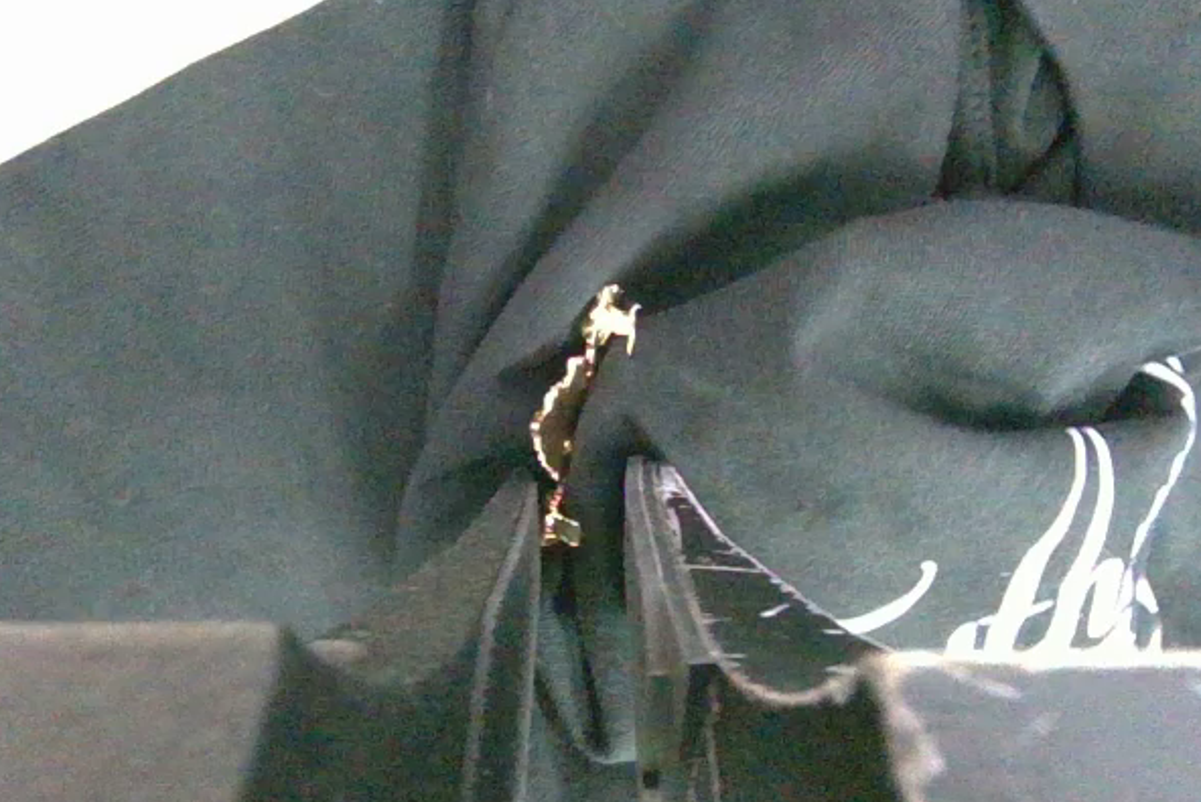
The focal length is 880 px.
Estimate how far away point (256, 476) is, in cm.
14.4
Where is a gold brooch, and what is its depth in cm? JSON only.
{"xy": [611, 319], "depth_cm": 13.5}
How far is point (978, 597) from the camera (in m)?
0.15
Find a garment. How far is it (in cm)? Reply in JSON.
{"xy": [980, 145], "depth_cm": 14.7}
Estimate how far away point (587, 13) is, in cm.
12.6
